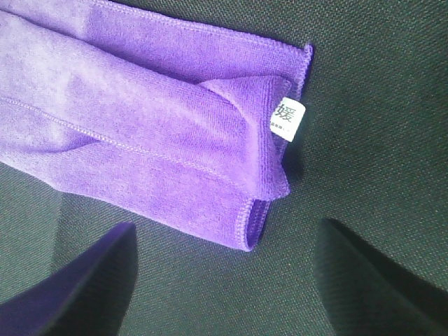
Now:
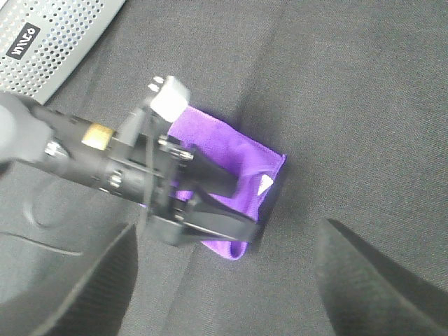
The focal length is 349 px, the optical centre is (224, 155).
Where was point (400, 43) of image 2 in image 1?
out of view
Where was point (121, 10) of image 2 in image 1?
out of view
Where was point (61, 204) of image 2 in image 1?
out of view
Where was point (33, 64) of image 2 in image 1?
out of view
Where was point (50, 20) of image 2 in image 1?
out of view
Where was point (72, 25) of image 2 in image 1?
out of view
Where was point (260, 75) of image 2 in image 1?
out of view
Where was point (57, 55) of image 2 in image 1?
out of view
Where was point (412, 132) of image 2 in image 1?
out of view
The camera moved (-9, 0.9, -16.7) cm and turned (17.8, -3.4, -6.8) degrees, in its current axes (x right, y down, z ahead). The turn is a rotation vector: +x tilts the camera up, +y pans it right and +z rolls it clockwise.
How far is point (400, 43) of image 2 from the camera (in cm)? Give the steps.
Match in image 1: out of view, so can't triangulate
Depth by eye ~ 37.4 cm
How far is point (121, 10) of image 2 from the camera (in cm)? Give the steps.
Match in image 1: out of view, so can't triangulate
Depth by eye ~ 54.8 cm
